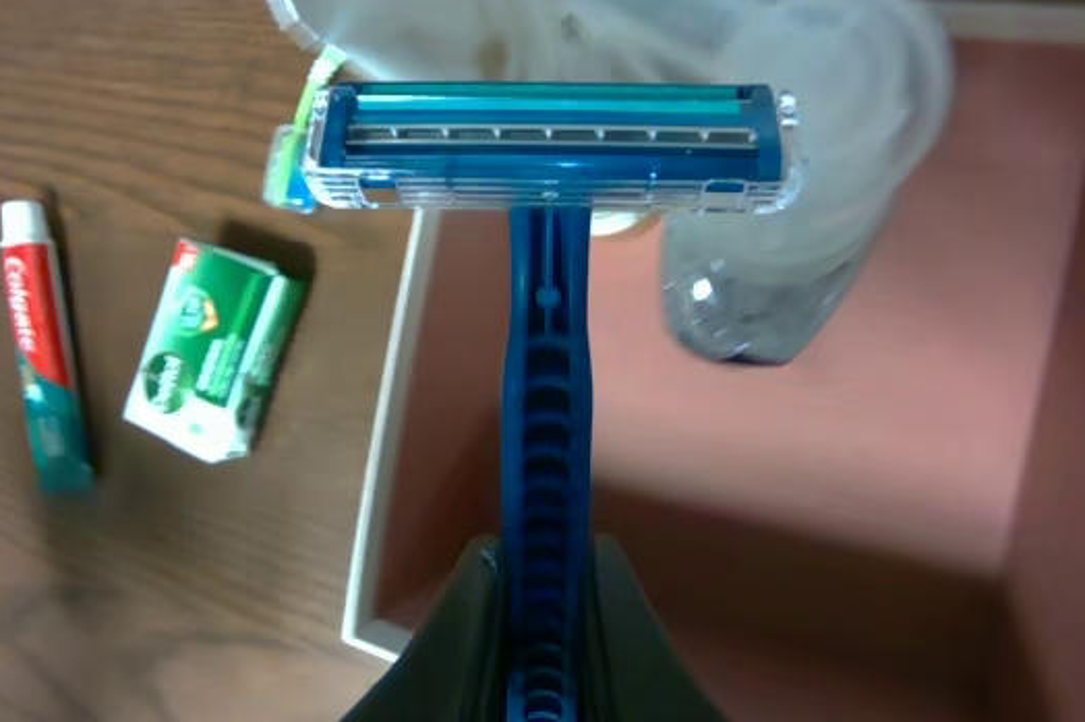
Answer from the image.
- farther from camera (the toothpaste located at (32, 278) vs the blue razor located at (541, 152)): toothpaste
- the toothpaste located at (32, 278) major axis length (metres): 0.146
